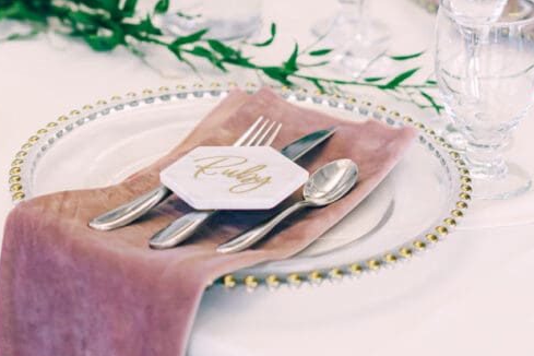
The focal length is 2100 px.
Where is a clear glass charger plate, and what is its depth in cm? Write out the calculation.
Location: (177, 110)
Edges: (28, 138), (462, 214)
Apparent size = sqrt((462 - 28)^2 + (214 - 138)^2) = 441 px
Real size: about 32.1 cm
Distance from the camera = focal length * real size / apparent size = 2100 * 32.1 / 441 = 152.9 cm
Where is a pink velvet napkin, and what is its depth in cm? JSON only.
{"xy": [131, 313], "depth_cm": 136.4}
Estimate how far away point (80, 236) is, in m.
1.40
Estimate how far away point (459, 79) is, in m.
1.53
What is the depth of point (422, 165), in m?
1.54
